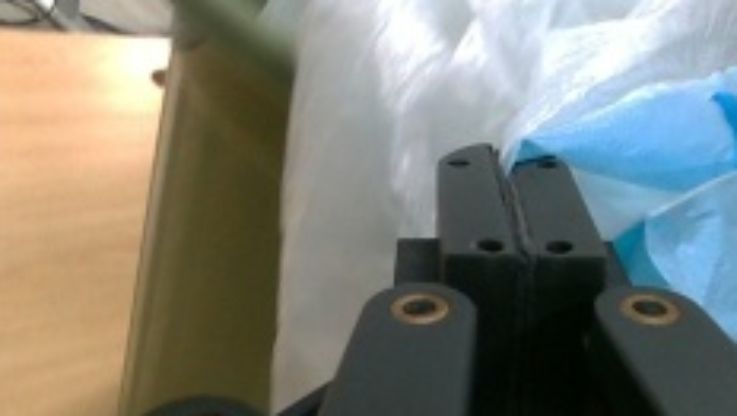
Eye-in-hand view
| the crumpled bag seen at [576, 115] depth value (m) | 0.131 |
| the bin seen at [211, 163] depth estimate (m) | 0.187 |
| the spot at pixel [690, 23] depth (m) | 0.153 |
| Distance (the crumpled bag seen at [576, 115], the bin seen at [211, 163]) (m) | 0.099 |
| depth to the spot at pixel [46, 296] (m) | 0.339 |
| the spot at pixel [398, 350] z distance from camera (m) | 0.070 |
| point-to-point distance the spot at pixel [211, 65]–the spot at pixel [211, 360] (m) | 0.087 |
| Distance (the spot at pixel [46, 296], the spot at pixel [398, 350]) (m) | 0.310 |
